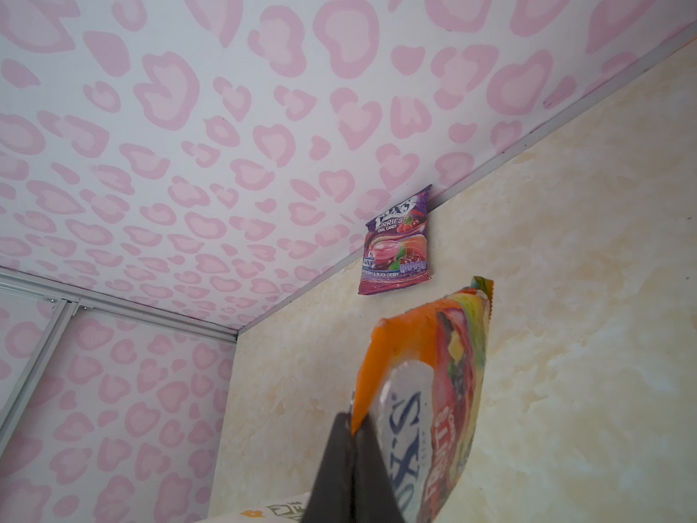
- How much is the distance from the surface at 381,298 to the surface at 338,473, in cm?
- That's roughly 42.0 centimetres.
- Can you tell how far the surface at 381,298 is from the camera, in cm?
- Its depth is about 48.4 centimetres.
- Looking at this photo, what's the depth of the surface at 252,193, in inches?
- 19.2 inches from the camera.
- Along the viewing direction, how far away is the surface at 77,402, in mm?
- Close to 641 millimetres.
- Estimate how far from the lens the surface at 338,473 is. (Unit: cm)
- 6.8 centimetres or so.
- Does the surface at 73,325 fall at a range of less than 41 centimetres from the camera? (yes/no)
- No.
